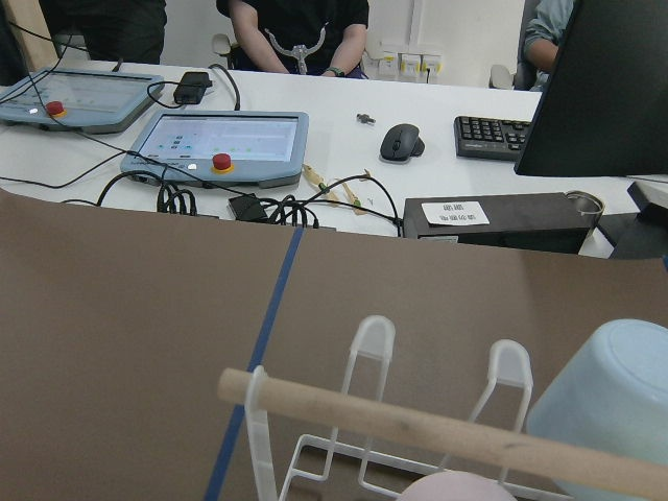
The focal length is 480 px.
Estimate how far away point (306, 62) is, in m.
1.638
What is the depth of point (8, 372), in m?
0.404
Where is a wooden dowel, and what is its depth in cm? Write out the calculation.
Location: (430, 432)
Edge pixels: (460, 456), (468, 423)
Size in the image = sqrt((468 - 460)**2 + (456 - 423)**2) = 34 px
True size ~ 1.3 cm
Distance from the camera = focal length * true size / size in the image = 480 * 1.3 / 34 = 18.4 cm
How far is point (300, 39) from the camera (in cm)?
159.0
